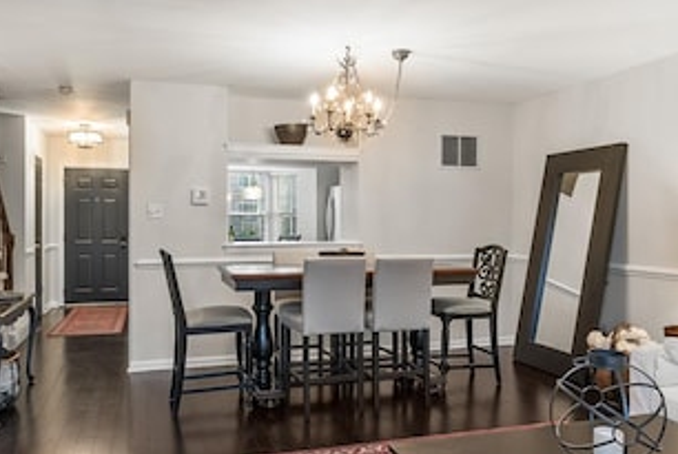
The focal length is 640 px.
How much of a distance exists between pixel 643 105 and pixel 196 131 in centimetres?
345

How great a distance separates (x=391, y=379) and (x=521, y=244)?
7.14 feet

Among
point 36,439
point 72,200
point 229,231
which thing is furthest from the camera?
point 72,200

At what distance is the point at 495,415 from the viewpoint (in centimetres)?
402

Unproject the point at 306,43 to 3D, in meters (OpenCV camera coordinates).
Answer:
(-0.20, -1.16, 4.02)

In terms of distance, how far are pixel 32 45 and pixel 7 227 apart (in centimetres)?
312

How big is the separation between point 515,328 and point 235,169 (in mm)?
3095

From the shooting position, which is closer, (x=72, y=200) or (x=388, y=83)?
(x=388, y=83)

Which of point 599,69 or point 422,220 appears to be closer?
point 599,69

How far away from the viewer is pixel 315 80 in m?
5.04

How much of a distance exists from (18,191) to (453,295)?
4702mm

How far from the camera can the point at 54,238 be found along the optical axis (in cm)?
840

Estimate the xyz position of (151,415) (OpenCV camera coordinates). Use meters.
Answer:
(-1.15, 1.16, 3.98)

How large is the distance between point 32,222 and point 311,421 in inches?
187

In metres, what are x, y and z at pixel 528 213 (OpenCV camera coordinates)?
(1.78, -0.13, 5.99)

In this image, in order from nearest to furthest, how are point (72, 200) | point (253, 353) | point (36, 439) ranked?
point (36, 439)
point (253, 353)
point (72, 200)

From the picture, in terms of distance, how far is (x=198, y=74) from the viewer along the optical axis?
4.86 meters

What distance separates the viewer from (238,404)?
166 inches

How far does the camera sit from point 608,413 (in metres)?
2.09

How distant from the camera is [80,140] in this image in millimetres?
7461

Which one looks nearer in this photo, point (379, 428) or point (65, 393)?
point (379, 428)

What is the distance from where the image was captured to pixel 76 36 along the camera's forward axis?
155 inches

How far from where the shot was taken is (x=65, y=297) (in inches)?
346
